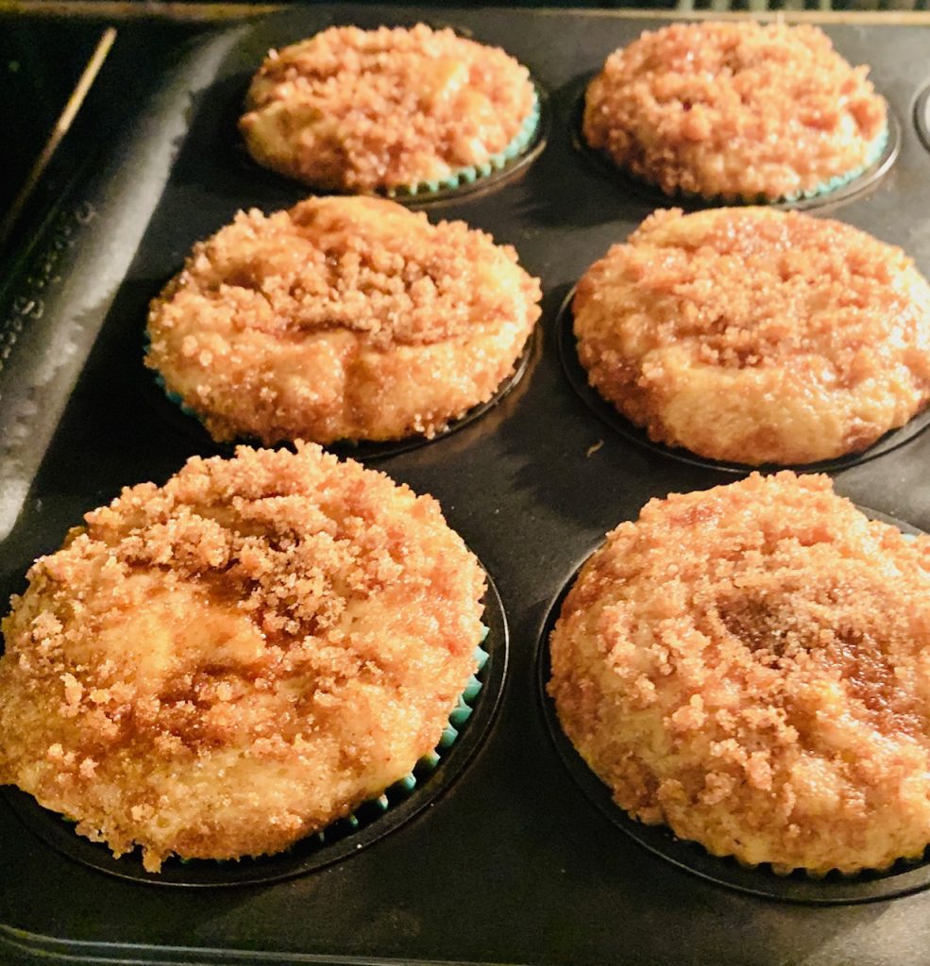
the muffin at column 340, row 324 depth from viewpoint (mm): 295
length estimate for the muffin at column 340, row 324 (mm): 74
